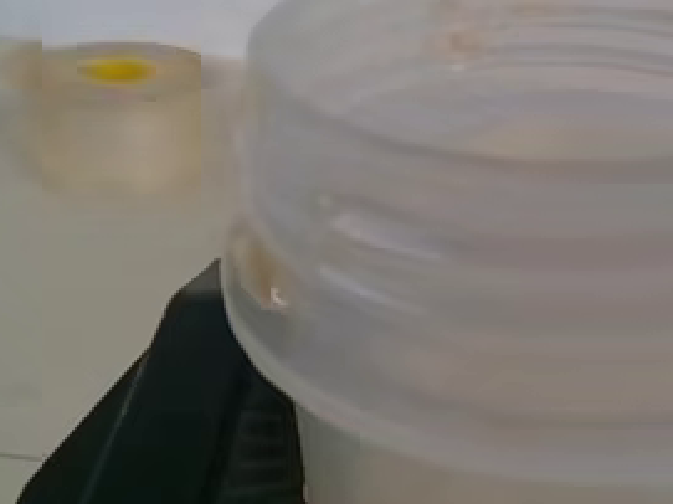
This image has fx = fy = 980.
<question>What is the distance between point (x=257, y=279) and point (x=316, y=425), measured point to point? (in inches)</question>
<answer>0.4in.</answer>
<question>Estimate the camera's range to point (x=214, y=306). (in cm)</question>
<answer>7.8cm.</answer>
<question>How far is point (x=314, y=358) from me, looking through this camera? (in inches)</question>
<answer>2.7in.</answer>
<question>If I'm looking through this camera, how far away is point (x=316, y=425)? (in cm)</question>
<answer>7.1cm.</answer>
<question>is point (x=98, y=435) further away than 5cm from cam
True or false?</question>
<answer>True.</answer>
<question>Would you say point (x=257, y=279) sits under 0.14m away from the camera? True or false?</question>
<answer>True.</answer>
